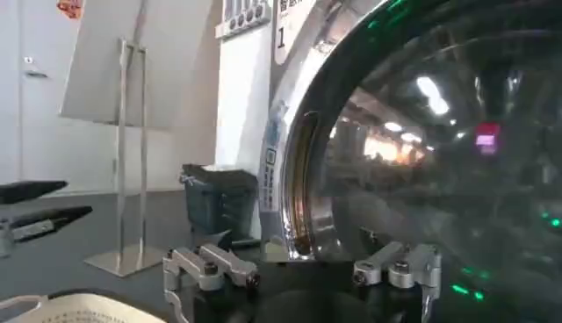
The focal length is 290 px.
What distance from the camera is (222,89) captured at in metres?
2.097

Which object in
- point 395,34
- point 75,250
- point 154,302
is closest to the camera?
point 395,34

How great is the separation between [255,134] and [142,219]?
31.14 inches

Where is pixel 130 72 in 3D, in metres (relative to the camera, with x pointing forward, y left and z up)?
(1.379, 0.736, 0.452)

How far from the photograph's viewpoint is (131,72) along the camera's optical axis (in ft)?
4.534

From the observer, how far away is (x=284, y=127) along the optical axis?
0.408m

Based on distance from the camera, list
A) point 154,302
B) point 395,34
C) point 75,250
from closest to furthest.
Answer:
point 395,34
point 154,302
point 75,250

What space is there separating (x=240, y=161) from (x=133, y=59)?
0.850 meters

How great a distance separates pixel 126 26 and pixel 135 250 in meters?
1.136

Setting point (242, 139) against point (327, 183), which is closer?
point (327, 183)

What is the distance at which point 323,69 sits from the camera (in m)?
0.370

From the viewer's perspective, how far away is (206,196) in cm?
160.3

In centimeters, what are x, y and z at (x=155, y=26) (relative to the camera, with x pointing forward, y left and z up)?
(140.6, 62.7, 68.4)

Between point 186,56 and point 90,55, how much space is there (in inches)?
17.81

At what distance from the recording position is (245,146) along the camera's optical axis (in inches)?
73.94

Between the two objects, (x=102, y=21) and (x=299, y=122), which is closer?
(x=299, y=122)

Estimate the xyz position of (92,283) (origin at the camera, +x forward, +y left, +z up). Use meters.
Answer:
(1.216, 0.810, -0.489)

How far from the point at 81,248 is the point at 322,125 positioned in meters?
1.743

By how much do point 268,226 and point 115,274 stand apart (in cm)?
120.4

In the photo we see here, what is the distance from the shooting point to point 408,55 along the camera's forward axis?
0.354 meters

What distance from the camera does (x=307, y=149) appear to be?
423mm

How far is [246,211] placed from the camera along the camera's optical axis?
177.1cm

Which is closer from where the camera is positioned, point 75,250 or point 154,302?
point 154,302
